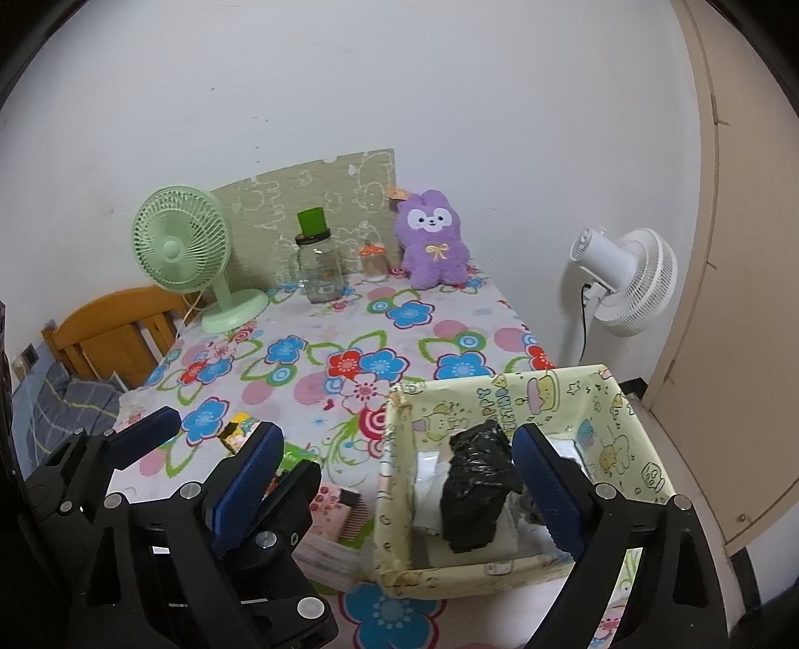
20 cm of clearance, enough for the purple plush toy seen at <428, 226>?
yes
